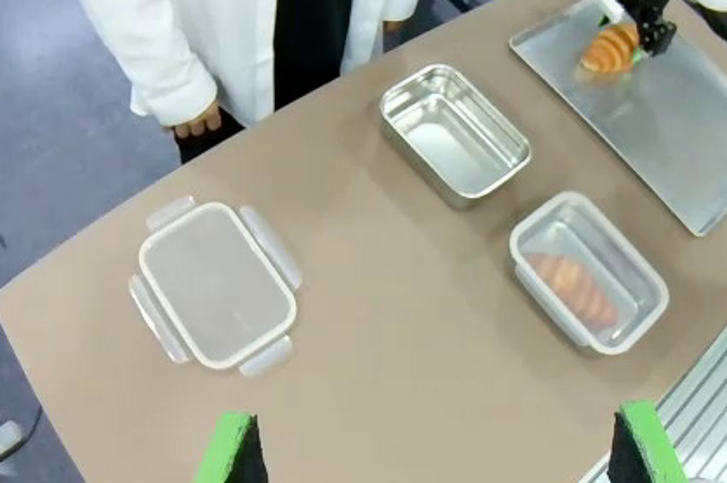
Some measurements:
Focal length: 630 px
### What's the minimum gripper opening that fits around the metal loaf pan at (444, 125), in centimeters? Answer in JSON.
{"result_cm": 18.4}

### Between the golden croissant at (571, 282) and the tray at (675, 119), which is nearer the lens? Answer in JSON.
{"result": "golden croissant"}

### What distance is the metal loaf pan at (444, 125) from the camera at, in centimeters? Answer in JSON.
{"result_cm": 84.0}

